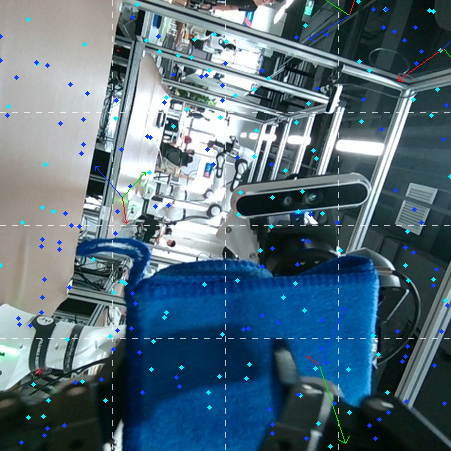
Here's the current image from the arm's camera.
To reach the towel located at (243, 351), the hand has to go right.
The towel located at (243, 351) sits 14.7 cm from the camera.
